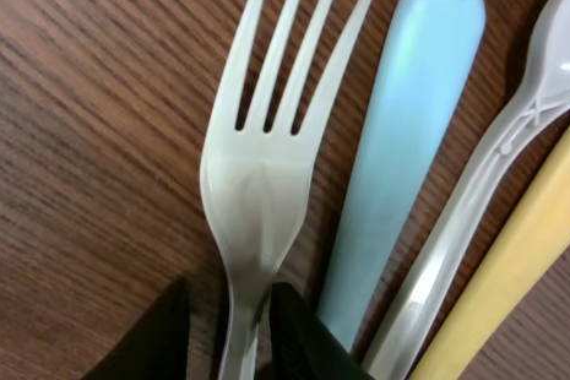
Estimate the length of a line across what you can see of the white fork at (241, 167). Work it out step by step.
Actual size ≈ 2.6 cm
Endpoints: (202, 156), (309, 188)
Size in pixels = √((309 − 202)² + (188 − 156)²) = 112 px
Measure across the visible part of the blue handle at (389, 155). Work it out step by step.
Actual size ≈ 1.8 cm
Endpoints: (360, 146), (428, 169)
Size in pixels = √((428 − 360)² + (169 − 146)²) = 72 px
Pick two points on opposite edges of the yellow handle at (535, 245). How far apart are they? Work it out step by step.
Actual size ≈ 1.7 cm
Endpoints: (505, 224), (555, 259)
Size in pixels = √((555 − 505)² + (259 − 224)²) = 61 px
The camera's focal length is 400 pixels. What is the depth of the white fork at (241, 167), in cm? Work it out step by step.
Distance from the camera = focal length × actual size ÷ size in pixels = 400 × 2.6 ÷ 112 = 9.3 cm
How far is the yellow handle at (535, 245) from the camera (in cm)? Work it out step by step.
Distance from the camera = focal length × actual size ÷ size in pixels = 400 × 1.7 ÷ 61 = 11.1 cm
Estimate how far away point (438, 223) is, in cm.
10.7
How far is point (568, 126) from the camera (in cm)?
10.4
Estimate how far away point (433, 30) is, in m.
0.09
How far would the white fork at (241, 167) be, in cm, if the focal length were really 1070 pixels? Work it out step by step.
Distance from the camera = focal length × actual size ÷ size in pixels = 1070 × 2.6 ÷ 112 = 24.8 cm
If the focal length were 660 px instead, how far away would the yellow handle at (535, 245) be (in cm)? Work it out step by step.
Distance from the camera = focal length × actual size ÷ size in pixels = 660 × 1.7 ÷ 61 = 18.4 cm
